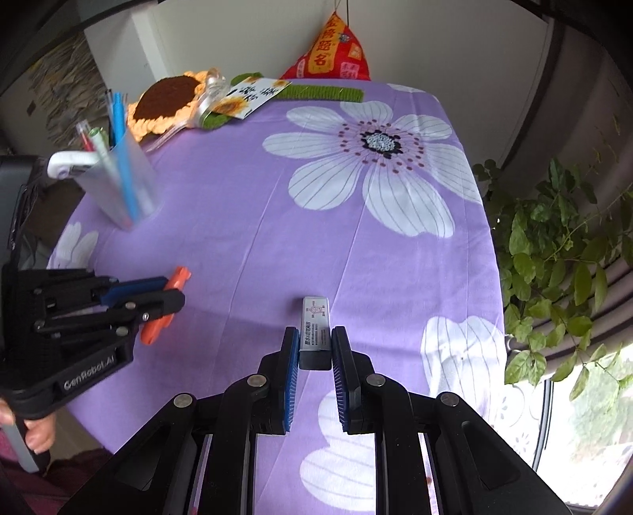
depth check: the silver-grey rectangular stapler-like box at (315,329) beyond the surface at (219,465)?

yes

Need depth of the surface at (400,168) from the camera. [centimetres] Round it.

22 centimetres

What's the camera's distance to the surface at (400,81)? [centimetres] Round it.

46 centimetres

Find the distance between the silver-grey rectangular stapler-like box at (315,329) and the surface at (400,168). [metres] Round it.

0.19 metres

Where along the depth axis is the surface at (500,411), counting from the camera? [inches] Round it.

4 inches

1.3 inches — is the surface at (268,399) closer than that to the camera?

no

